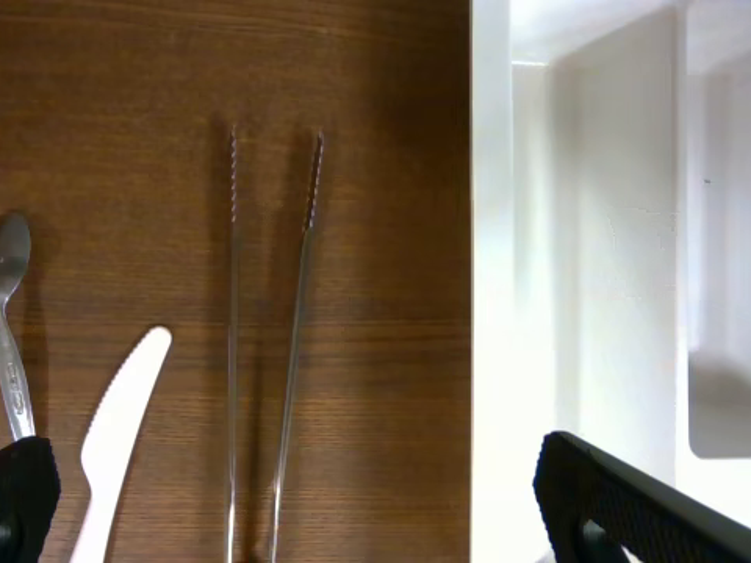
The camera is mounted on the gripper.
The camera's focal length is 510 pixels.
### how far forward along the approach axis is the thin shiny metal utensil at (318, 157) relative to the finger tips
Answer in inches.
7.1 in.

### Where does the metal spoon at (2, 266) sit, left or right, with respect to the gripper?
Left.

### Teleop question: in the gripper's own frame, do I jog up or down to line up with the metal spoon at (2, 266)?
Down.

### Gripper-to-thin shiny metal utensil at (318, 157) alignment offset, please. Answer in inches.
0.4 in right, then 0.7 in up.

